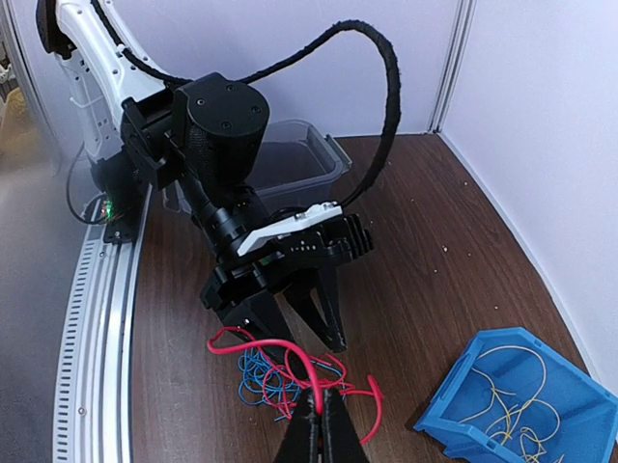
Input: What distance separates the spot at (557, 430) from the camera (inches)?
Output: around 12.4 in
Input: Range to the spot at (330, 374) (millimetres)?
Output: around 399 mm
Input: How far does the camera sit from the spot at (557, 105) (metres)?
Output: around 0.445 m
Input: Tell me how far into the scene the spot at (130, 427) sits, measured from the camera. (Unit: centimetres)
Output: around 32.4 cm
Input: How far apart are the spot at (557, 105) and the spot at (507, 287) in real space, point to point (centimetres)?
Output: around 34.2 cm
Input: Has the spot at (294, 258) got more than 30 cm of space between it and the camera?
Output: no
